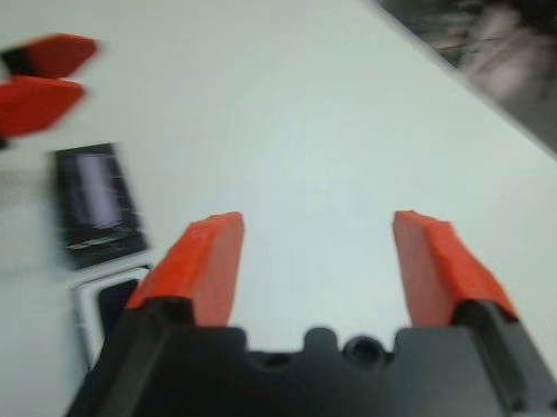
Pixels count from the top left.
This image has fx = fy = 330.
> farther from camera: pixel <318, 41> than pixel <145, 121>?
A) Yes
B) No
A
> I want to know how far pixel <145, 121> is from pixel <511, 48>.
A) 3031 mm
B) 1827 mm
A
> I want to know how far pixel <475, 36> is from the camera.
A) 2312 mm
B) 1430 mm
A
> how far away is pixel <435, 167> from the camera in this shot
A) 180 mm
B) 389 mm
B
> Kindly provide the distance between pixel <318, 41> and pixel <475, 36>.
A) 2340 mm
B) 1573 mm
A
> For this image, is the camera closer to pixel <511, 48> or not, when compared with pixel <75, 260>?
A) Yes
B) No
B
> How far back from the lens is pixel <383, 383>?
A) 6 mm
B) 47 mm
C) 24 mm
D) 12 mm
B
